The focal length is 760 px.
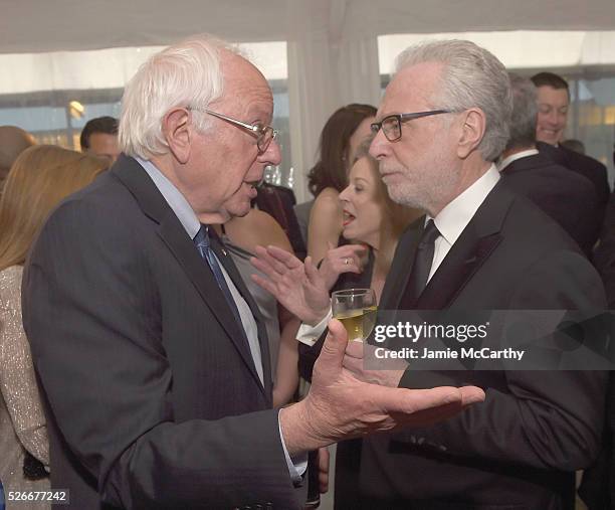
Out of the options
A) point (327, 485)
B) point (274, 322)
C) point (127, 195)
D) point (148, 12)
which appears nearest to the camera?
point (127, 195)

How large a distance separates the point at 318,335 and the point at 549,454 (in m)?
0.79

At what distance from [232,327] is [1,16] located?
5429 millimetres

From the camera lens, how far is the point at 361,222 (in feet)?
8.92

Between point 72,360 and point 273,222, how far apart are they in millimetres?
1798

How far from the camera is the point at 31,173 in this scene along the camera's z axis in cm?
225

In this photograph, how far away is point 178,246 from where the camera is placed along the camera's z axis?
4.65 ft

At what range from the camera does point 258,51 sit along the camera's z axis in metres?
6.29

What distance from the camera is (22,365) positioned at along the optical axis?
6.54 ft

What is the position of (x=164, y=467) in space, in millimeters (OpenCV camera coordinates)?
(-222, 329, 1187)

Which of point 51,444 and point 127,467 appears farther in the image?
point 51,444

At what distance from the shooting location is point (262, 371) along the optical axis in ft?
5.54

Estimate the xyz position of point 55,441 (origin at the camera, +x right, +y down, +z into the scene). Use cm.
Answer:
(-47, 35, 143)

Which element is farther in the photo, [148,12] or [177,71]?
[148,12]

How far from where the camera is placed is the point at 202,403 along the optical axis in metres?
1.42

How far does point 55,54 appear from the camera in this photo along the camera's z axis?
20.7ft

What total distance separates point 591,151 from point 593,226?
3.93m

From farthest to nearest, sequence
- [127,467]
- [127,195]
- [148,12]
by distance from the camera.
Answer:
[148,12], [127,195], [127,467]

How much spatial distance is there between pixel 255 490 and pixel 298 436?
118 mm

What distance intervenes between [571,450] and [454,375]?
0.89 feet

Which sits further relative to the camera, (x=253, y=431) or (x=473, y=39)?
(x=473, y=39)

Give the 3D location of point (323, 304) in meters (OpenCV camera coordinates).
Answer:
(0.04, 0.14, 2.15)

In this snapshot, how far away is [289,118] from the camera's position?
6.36 meters
